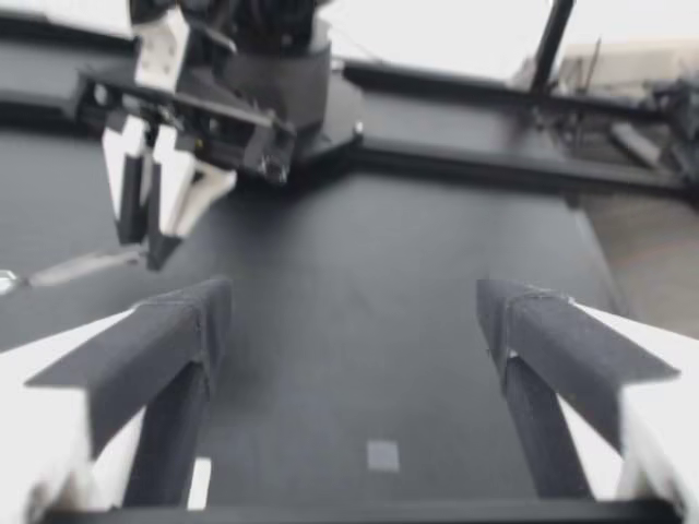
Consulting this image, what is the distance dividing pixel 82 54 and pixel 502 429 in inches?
22.90

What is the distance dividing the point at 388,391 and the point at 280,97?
0.923 ft

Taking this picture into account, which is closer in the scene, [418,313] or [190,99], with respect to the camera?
[190,99]

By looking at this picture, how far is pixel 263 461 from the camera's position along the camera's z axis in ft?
1.325

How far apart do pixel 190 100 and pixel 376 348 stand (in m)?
0.206

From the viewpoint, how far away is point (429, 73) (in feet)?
2.605

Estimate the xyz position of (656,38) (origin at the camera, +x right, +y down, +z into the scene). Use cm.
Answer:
(43.3, -33.4, 105.5)

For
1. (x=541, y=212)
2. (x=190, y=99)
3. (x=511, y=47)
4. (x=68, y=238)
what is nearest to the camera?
(x=190, y=99)

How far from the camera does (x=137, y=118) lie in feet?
1.335

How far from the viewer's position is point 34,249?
50.3 cm

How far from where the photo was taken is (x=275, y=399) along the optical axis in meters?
0.438

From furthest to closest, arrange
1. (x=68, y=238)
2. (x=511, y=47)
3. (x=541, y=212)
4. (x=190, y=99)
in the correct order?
(x=511, y=47) → (x=541, y=212) → (x=68, y=238) → (x=190, y=99)

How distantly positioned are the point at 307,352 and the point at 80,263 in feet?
0.570

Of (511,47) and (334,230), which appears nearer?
(334,230)

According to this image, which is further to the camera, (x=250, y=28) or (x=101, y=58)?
(x=101, y=58)

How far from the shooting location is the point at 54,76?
27.14 inches

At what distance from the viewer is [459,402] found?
0.460 meters

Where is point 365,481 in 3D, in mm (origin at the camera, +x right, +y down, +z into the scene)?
(-3, 130, 403)

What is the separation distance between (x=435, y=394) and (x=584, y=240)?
246mm

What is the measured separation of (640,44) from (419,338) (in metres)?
0.741

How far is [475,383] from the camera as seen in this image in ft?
1.559

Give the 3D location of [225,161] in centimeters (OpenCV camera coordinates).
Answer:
(-8.8, -5.9, 42.3)

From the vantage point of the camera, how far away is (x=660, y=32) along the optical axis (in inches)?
42.50
